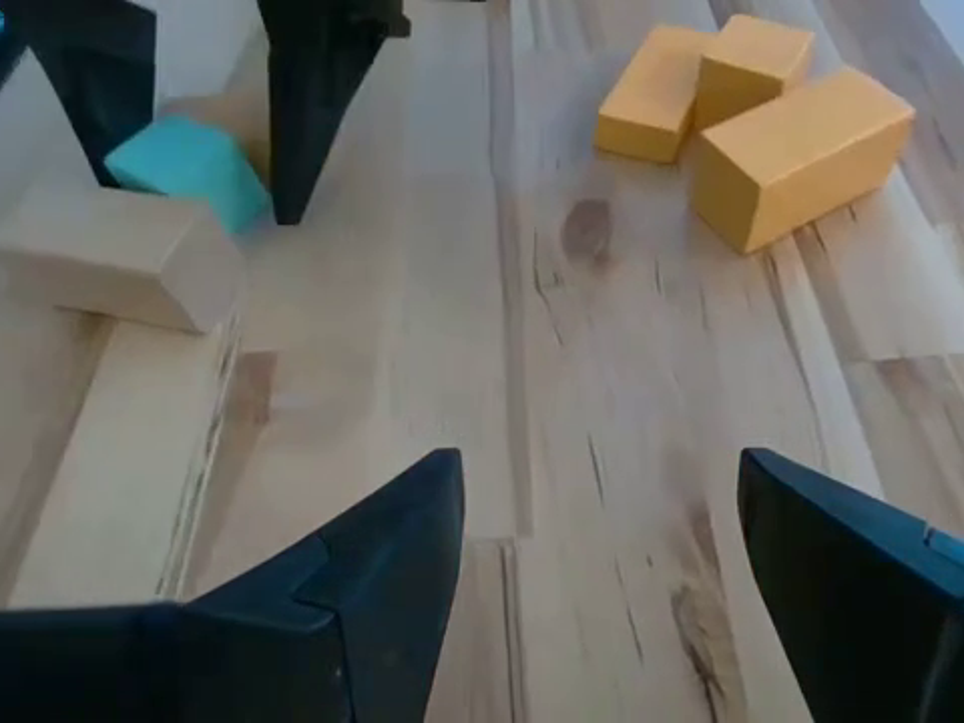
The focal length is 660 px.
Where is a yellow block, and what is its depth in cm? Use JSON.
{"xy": [800, 153], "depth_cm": 19.0}
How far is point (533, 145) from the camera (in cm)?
24.4
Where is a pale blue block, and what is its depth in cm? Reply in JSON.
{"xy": [183, 161], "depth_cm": 20.9}
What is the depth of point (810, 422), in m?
0.18
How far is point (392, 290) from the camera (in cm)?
21.0
